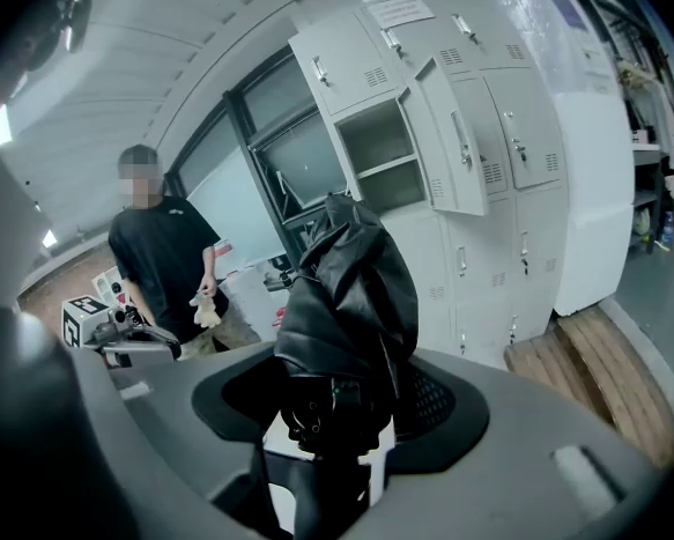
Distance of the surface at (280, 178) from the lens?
156.5 cm
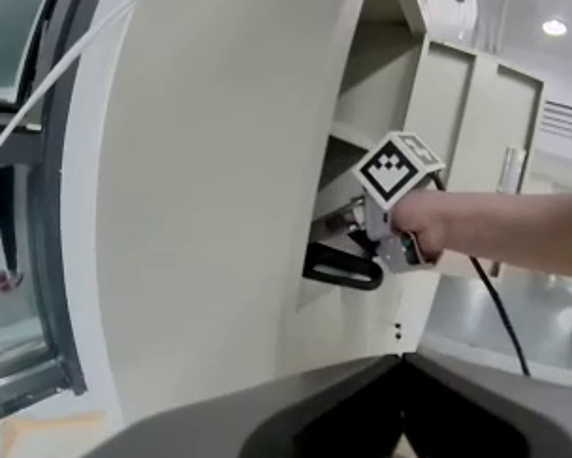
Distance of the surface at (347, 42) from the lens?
21.7 cm
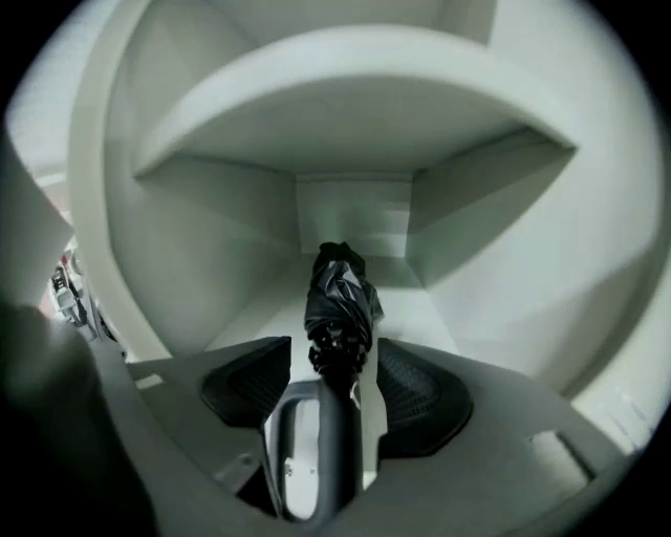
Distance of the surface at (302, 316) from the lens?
20.2 cm
